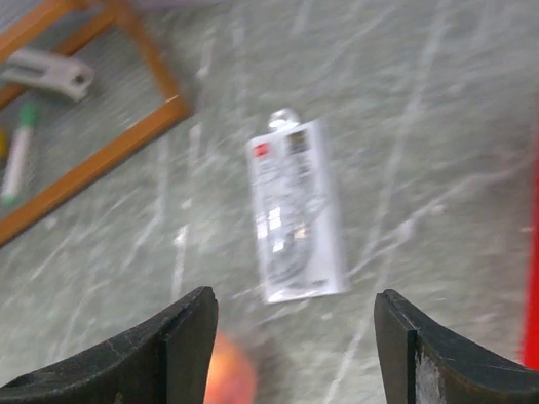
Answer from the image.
> How should I move, left or right, to get my gripper in line with the peach ball located at (230, 380)?
The peach ball located at (230, 380)? left.
> How far should I advance the hand so its fingertips are level with the peach ball located at (230, 380)?
Looks like 69 mm.
